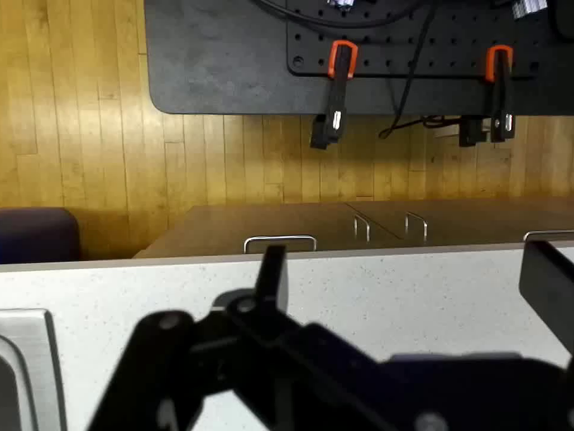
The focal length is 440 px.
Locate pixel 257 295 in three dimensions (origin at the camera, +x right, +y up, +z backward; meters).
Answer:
(-0.008, -0.022, -0.120)

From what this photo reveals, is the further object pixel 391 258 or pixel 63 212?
pixel 63 212

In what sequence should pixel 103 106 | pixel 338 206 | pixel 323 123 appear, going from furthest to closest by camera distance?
pixel 103 106, pixel 338 206, pixel 323 123

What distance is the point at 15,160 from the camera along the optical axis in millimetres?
1330

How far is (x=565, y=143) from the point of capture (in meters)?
1.425

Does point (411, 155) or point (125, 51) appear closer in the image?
point (125, 51)

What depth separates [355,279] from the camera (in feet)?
1.737

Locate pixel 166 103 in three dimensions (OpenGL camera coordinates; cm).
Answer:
(-13.0, 12.2, -48.5)

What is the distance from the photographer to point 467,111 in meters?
0.506

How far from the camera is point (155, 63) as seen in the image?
47.7 centimetres

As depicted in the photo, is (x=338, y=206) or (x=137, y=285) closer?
(x=137, y=285)

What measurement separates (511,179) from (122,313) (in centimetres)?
134.2

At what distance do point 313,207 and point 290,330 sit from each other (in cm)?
114.9

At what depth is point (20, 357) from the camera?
1.688 feet

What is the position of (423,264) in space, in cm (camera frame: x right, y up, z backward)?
(17.0, -6.1, -53.2)

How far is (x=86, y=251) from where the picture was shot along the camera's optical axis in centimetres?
138.2

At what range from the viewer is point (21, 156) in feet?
4.360

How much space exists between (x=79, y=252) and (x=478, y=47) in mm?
1231

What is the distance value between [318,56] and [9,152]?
1.189m

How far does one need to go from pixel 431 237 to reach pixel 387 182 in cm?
64.0

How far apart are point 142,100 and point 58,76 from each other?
23.1 cm

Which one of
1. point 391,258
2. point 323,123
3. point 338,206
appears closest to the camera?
point 323,123

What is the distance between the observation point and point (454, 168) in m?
1.411
